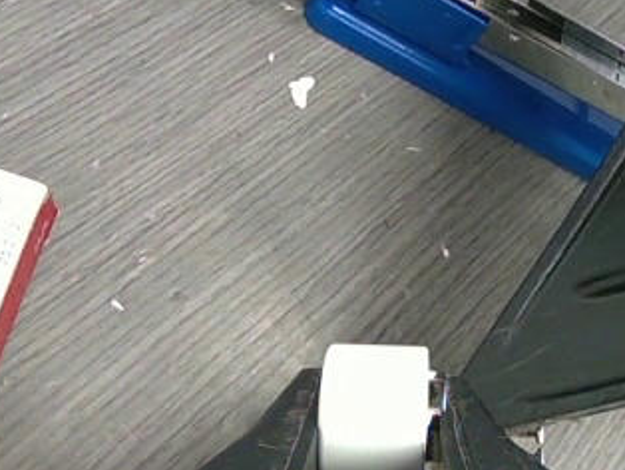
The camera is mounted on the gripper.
| the point at (x=22, y=305) depth estimate | 18.6 centimetres |
| the point at (x=355, y=232) depth estimate | 22.3 centimetres |
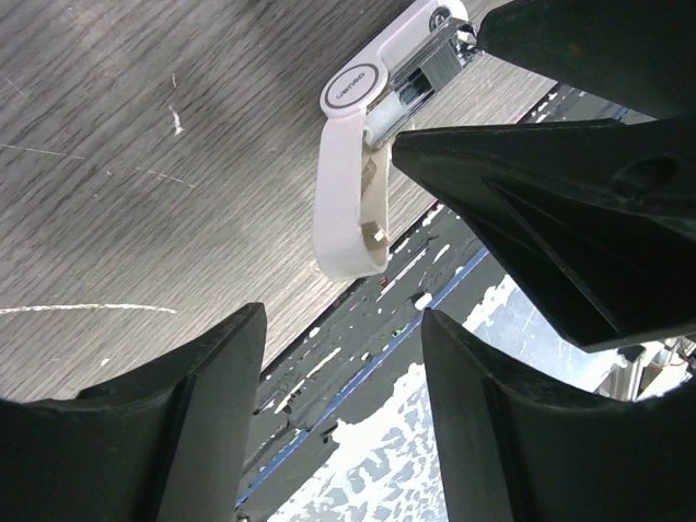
| the point at (x=102, y=298) depth estimate | 14.8 centimetres |
| the point at (x=116, y=120) depth estimate | 12.5 centimetres |
